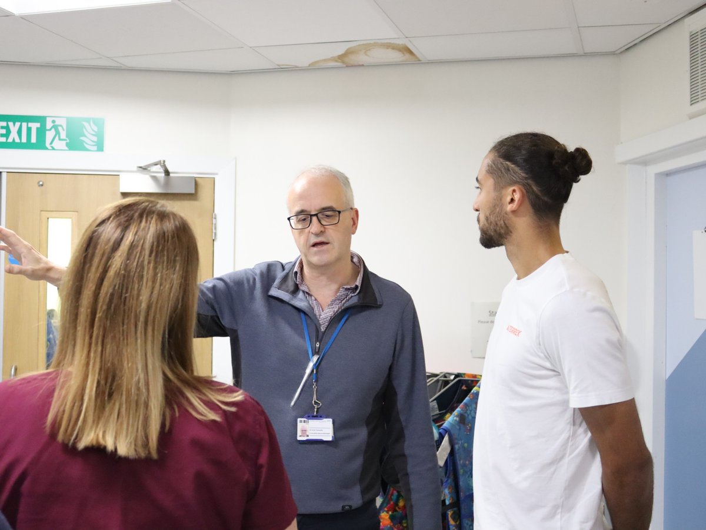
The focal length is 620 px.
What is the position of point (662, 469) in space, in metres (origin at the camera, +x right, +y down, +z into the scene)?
(1.41, 0.93, 2.85)

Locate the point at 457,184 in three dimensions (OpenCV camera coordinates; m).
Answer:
(0.53, -0.41, 3.18)

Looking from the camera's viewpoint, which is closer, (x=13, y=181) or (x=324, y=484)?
(x=324, y=484)

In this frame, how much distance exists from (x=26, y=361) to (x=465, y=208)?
243 centimetres

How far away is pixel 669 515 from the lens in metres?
2.81

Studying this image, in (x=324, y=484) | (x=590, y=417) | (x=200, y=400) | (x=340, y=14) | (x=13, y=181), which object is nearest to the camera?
(x=200, y=400)

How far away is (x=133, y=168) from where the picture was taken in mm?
3287

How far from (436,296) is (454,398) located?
2.08 ft

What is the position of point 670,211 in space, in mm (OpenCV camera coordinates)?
(1460, -244, 2869)

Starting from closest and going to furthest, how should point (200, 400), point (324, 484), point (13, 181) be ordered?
point (200, 400) < point (324, 484) < point (13, 181)

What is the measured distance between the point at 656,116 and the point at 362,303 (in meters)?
1.84

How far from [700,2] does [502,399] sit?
6.24 feet

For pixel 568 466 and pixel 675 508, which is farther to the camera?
pixel 675 508

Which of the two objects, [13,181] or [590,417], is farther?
[13,181]

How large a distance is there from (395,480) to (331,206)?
815 millimetres

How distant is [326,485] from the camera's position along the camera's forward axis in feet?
5.23

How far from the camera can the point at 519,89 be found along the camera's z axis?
3.10 meters

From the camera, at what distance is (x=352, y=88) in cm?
327

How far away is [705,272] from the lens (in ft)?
8.58

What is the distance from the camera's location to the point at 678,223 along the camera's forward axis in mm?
2814

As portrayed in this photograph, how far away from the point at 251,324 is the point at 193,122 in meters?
1.92

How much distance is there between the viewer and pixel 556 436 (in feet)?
4.39

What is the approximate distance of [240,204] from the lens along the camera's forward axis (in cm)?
334
